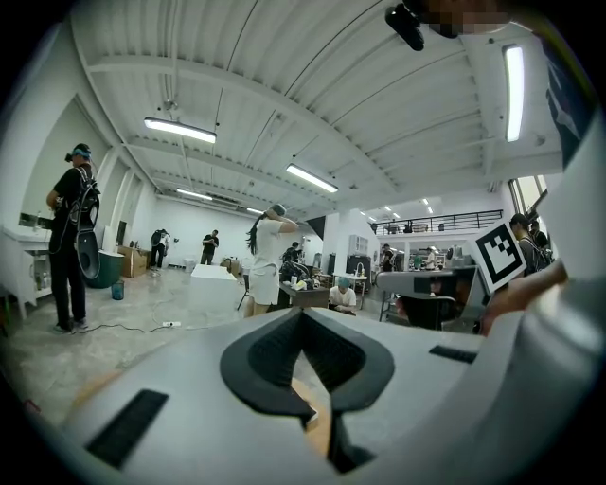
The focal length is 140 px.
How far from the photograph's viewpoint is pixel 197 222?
165.86 inches

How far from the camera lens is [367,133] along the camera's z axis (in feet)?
5.326

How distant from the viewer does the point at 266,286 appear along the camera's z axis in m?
1.247

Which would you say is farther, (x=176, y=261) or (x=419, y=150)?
(x=176, y=261)

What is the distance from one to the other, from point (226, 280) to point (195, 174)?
3.107 meters

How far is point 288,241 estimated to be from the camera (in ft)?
16.129

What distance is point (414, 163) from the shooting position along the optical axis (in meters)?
1.942

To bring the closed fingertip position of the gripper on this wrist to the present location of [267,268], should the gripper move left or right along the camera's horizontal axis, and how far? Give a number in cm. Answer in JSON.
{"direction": "left", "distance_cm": 31.7}

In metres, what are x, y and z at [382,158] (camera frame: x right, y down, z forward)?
(1.388, -1.396, 2.070)

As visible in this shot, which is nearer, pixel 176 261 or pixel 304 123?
pixel 304 123

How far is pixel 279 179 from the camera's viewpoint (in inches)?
130.06

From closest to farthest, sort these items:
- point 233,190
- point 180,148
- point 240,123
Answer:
point 240,123 → point 180,148 → point 233,190

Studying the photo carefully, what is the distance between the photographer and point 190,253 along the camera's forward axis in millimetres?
4144

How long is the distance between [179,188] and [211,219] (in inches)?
58.63

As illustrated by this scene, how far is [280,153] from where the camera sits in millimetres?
2372

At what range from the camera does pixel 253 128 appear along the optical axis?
177.2 centimetres

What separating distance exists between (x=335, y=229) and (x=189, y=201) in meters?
4.945

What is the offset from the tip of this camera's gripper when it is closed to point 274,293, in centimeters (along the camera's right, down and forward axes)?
(-26.4, 45.1, 116.5)

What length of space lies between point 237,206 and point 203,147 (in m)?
2.632

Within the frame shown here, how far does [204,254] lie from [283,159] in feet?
12.266

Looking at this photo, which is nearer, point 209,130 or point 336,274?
point 209,130

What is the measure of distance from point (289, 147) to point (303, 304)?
7.858 ft

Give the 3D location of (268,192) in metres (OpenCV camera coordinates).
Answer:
(-0.997, -1.416, 4.128)

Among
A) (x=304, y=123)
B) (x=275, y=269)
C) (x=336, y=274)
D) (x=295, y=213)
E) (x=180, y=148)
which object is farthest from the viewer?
(x=295, y=213)

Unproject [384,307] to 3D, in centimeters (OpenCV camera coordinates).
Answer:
(177.2, 144.5, 260.6)

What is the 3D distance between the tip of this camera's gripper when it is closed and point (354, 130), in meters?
2.313

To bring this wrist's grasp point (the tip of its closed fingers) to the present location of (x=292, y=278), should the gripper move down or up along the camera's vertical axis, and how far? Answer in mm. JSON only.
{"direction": "down", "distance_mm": 376}
